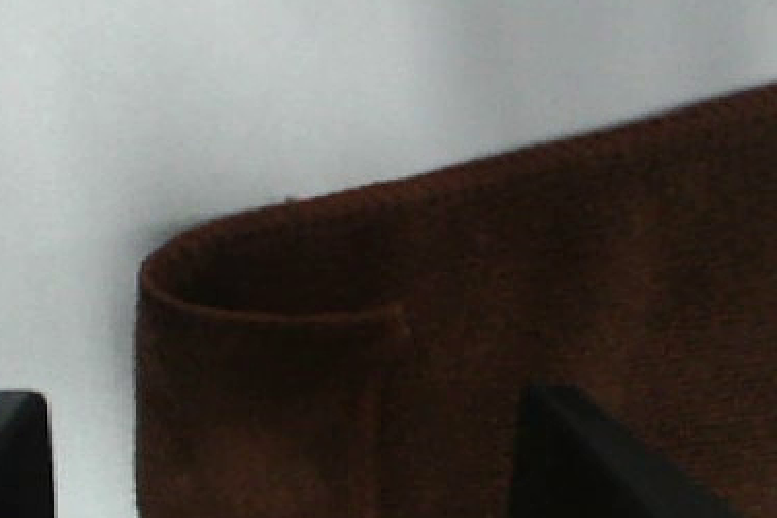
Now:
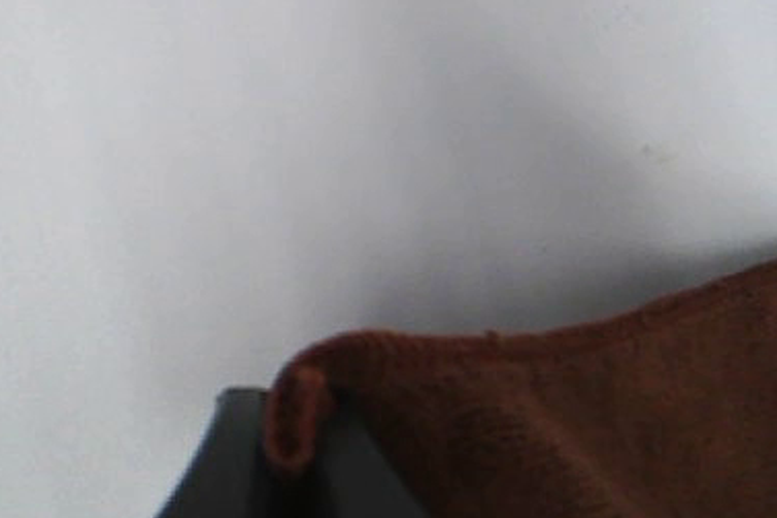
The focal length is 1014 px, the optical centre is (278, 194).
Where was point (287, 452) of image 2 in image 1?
on the gripper
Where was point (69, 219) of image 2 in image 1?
out of view
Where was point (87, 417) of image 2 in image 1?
[48, 16]
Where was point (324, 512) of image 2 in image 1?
on the gripper
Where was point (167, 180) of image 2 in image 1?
out of view
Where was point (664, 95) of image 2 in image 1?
out of view
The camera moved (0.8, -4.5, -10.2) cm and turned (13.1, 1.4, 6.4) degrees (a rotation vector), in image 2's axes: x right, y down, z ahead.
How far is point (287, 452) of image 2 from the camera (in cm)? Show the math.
In image 1: it moves with the camera, so can't triangulate
Estimated depth: about 10.1 cm
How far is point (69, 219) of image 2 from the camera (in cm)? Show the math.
In image 1: out of view, so can't triangulate
Estimated depth: about 27.6 cm
